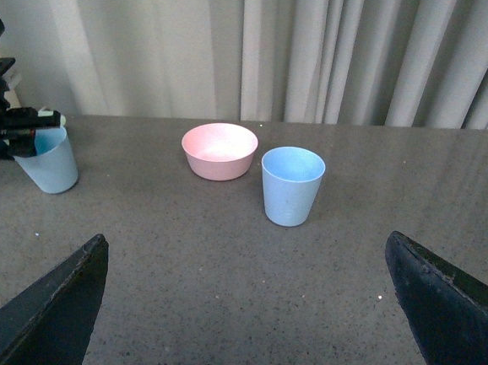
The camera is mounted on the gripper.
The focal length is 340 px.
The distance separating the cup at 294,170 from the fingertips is 370 millimetres.
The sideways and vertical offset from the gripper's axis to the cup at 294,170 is 94 millimetres right and 164 millimetres down.
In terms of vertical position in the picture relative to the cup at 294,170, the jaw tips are further down.
